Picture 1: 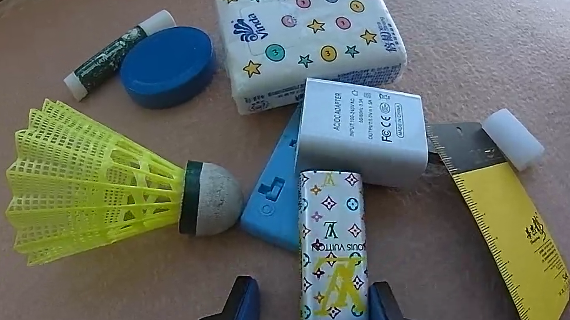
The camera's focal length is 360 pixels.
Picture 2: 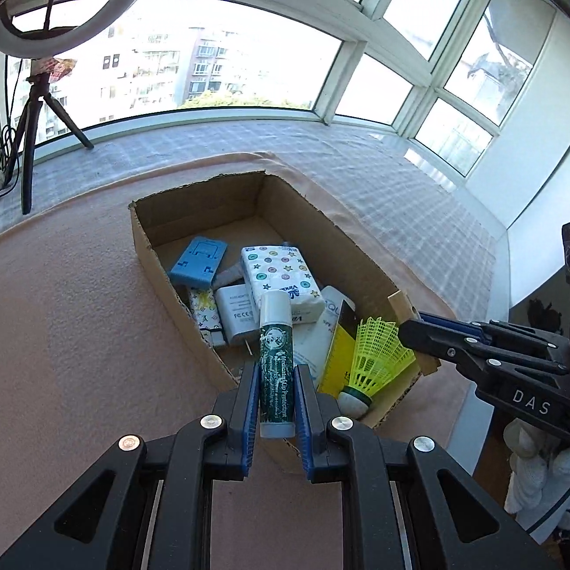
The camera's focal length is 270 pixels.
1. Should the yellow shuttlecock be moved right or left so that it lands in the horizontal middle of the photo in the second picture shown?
left
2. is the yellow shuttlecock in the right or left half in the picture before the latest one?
left
